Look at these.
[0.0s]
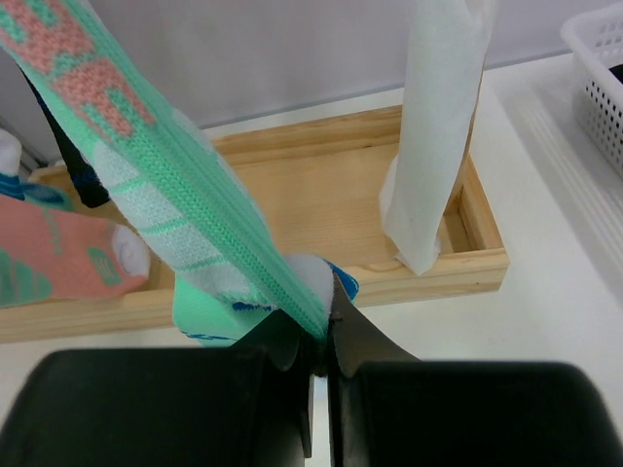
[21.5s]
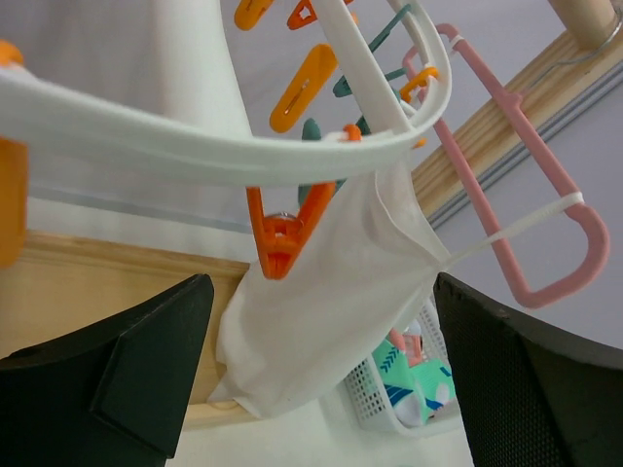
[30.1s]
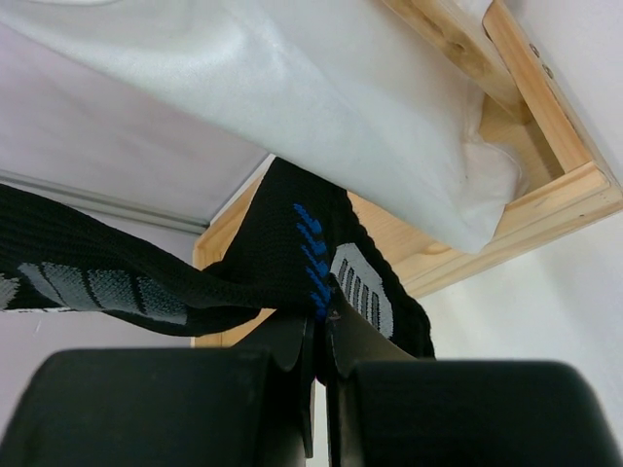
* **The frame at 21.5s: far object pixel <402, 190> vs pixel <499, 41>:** pixel <499, 41>
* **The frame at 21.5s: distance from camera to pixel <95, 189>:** 59.4 cm
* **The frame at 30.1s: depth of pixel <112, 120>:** 57.7 cm
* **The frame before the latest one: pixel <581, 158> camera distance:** 79.8 cm
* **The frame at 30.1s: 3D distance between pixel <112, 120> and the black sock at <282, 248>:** 58.0 cm
